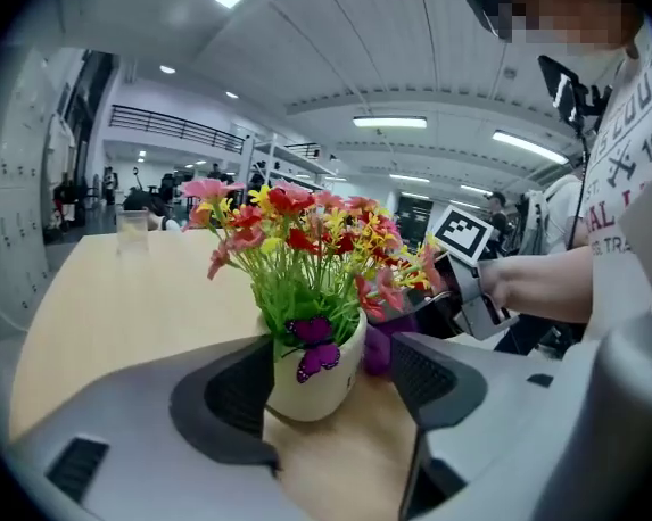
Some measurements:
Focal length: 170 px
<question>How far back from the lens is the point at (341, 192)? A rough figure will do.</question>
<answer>479 centimeters.</answer>
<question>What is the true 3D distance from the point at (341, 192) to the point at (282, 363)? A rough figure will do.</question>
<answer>514 centimeters.</answer>
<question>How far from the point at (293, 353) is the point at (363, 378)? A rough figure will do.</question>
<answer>13 centimeters.</answer>
